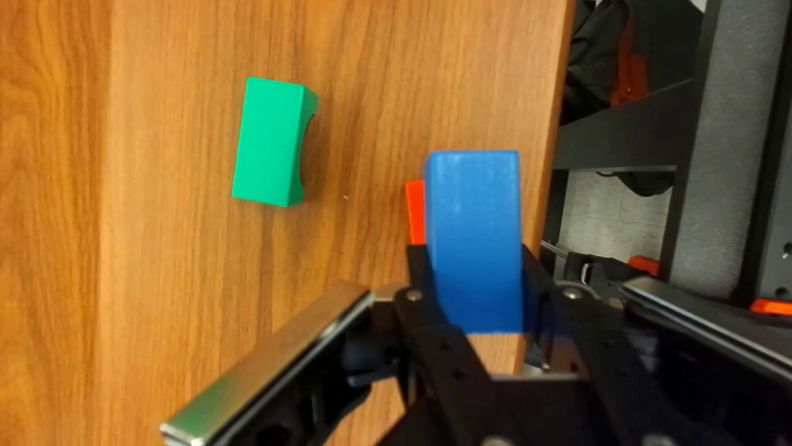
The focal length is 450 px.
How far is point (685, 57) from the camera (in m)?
0.83
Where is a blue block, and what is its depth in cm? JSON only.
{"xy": [474, 230], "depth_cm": 15.3}
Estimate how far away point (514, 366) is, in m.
0.25
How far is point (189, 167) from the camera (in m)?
0.26
